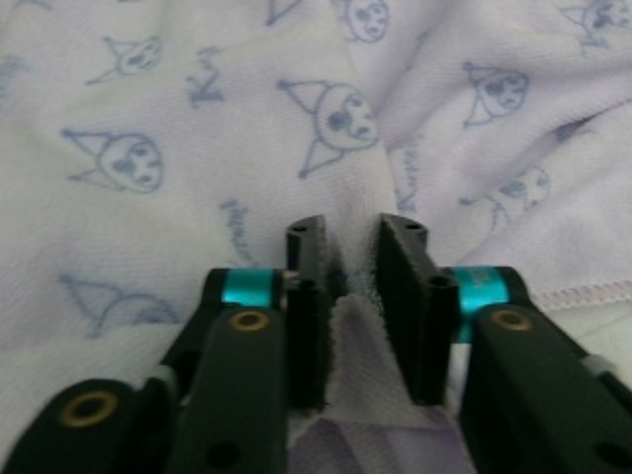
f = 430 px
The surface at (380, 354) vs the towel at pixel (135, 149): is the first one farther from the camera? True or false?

False.

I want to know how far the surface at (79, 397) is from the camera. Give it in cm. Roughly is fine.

6

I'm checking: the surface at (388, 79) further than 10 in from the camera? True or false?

False.

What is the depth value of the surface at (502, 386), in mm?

60

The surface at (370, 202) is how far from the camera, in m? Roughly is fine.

0.13

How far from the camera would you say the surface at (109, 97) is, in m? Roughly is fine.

0.15

